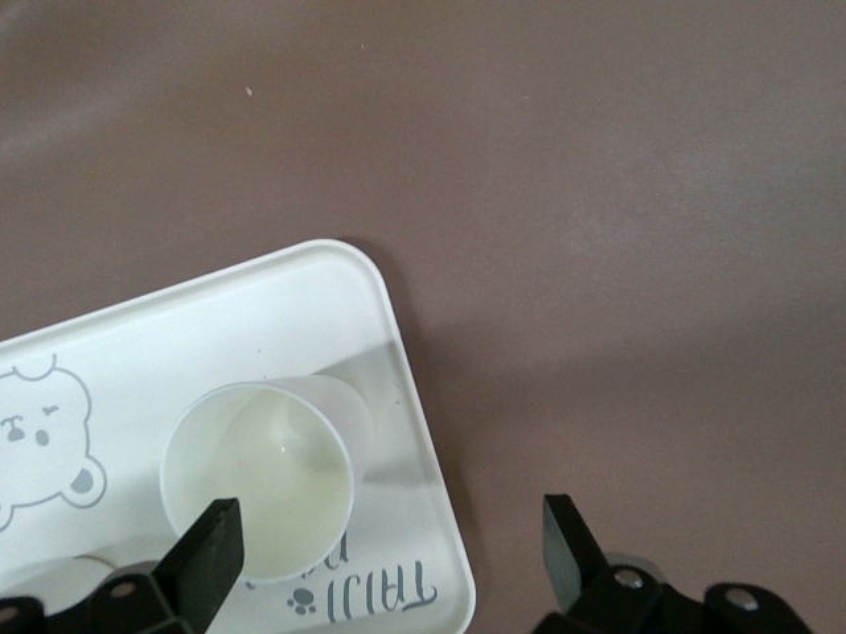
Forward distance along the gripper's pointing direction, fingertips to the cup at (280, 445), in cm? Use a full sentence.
Only counting the approach direction, the cup at (280, 445) is forward of the fingertip plane by 11.0 centimetres.
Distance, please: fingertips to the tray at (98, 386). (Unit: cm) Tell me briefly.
Distance from the fingertips to the tray: 21.4 centimetres.
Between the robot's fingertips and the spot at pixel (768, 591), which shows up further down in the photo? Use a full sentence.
The spot at pixel (768, 591) is further down in the photo.
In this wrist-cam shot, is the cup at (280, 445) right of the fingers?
no
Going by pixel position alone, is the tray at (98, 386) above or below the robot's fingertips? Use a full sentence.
In the camera image, the tray at (98, 386) is above the robot's fingertips.
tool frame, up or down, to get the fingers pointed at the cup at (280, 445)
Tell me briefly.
It's down in the gripper's frame.
